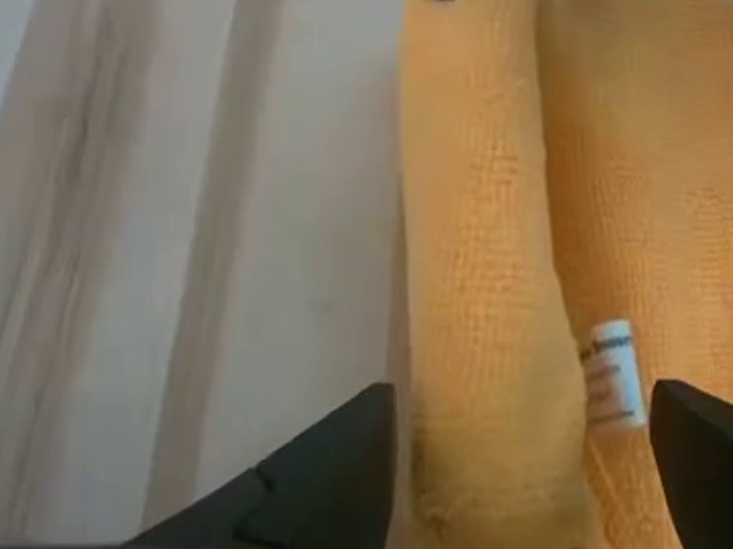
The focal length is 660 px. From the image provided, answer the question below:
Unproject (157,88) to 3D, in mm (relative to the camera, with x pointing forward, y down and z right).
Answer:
(160, -42, -47)

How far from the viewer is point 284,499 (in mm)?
67

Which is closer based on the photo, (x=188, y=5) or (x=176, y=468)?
(x=176, y=468)

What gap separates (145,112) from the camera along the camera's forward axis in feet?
0.52

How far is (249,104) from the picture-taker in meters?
0.16

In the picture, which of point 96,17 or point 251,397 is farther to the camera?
point 96,17

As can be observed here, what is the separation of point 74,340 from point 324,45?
90 mm

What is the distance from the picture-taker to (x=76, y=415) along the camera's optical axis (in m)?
0.13

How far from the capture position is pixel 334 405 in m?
0.14

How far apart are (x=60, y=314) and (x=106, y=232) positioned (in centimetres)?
1.9

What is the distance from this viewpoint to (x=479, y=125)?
0.376 feet

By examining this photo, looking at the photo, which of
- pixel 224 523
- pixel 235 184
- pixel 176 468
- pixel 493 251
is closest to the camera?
pixel 224 523

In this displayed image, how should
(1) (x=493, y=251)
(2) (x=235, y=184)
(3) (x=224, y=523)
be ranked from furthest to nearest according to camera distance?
1. (2) (x=235, y=184)
2. (1) (x=493, y=251)
3. (3) (x=224, y=523)

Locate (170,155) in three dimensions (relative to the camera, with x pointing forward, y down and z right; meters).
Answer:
(0.154, -0.026, -0.043)

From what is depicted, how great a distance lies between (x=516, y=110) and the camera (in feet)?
0.38

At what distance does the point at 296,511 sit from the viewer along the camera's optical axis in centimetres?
6.5

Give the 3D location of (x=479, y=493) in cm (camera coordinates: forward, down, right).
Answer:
(9.9, 3.4, 1.7)

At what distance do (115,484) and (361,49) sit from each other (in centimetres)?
11.4

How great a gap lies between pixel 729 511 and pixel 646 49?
5.08 inches

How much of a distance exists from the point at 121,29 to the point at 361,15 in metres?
0.06

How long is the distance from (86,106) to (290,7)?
0.05 m

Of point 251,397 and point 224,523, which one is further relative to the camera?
point 251,397

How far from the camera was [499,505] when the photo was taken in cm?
9.8
